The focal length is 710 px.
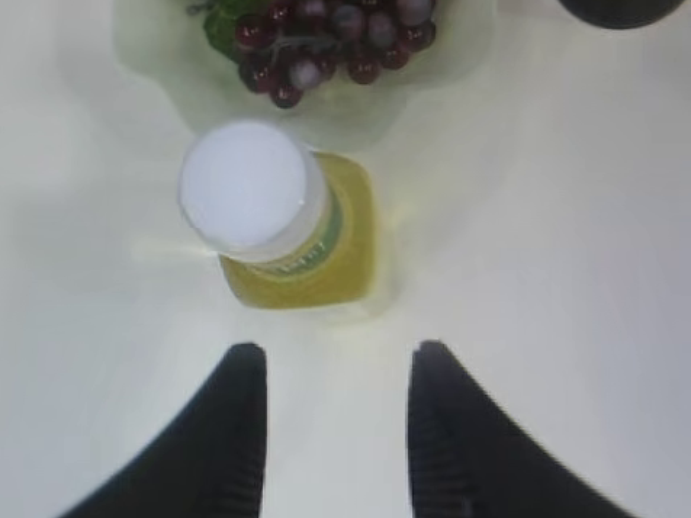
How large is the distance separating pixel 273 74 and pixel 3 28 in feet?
0.670

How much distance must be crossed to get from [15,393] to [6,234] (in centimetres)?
9.4

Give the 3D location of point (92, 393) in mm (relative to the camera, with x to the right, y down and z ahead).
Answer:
(-142, 75, 403)

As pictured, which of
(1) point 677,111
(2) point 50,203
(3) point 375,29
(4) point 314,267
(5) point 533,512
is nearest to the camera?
(5) point 533,512

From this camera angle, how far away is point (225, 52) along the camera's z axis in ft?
1.327

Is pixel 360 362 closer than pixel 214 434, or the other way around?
pixel 214 434

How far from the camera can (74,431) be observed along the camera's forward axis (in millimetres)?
401

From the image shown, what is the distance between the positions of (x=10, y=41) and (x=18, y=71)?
0.073 feet

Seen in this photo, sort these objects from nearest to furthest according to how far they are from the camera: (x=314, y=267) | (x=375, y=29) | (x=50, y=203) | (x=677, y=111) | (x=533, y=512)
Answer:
1. (x=533, y=512)
2. (x=314, y=267)
3. (x=375, y=29)
4. (x=677, y=111)
5. (x=50, y=203)

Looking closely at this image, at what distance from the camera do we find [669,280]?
0.374 meters

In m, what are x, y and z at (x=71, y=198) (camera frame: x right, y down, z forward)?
(-0.164, -0.036, 0.422)

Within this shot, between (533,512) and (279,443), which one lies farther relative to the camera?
(279,443)

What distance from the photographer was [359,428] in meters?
0.383

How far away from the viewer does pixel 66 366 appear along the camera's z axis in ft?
1.337

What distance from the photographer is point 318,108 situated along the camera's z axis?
15.79 inches

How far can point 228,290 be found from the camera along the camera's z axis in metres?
0.402

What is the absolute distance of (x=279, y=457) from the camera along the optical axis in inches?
15.21

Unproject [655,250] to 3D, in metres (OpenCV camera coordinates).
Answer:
(0.160, -0.005, 0.377)

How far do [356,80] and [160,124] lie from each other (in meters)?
0.125

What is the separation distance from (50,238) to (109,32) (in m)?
0.133

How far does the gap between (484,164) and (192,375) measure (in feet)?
0.652

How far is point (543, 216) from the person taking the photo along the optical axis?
0.386 meters

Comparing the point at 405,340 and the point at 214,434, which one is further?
the point at 405,340
